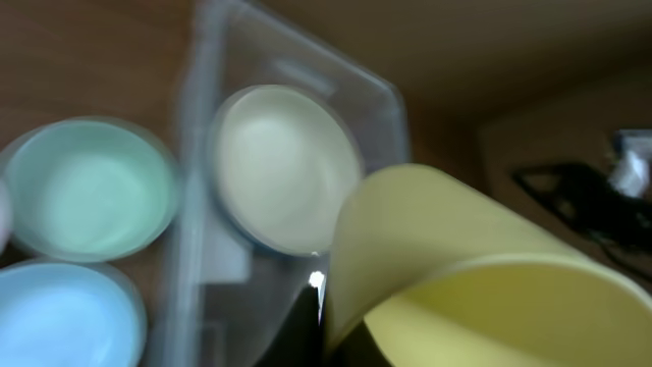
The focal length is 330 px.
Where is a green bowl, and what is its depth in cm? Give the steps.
Location: (92, 177)
Edges: (81, 117), (102, 260)
Size in the image = √((102 - 81)² + (260 - 117)²) = 145 px
Actual size ≈ 12.4 cm
Depth = focal length · actual size / size in the image = 330 · 12.4 / 145 = 28.2 cm
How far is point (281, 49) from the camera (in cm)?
36.7
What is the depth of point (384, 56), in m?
0.652
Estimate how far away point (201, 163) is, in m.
0.327
